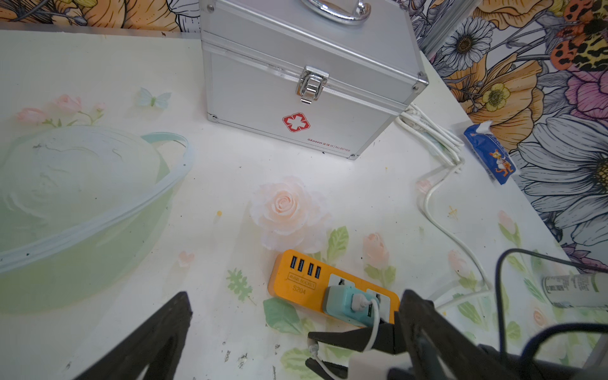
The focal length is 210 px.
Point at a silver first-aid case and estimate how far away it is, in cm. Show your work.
Location: (306, 83)
Edge pixels: (205, 79), (426, 79)
Size in the image = 426 - 205 = 221 px
Actual size ≈ 26.1 cm
Depth = focal length · actual size / size in the image = 210 · 26.1 / 221 = 24.8 cm
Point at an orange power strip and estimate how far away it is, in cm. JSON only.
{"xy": [298, 279], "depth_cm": 24.3}
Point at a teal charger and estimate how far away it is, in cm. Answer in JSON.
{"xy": [349, 303], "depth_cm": 20.8}
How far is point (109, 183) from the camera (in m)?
0.252
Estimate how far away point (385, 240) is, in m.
0.335
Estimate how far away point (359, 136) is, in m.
0.329
